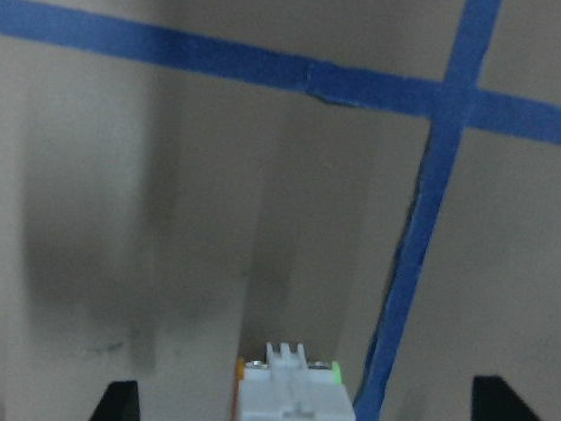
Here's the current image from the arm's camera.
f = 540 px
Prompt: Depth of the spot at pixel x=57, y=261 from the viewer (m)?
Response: 0.153 meters.

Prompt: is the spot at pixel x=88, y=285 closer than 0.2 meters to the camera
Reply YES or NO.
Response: YES.

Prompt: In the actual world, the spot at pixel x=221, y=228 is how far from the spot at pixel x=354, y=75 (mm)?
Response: 57 millimeters.

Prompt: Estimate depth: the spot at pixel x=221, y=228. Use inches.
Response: 6.1 inches.

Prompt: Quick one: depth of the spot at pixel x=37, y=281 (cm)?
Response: 15.5 centimeters.

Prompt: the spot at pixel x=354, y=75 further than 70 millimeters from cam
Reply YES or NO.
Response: YES.

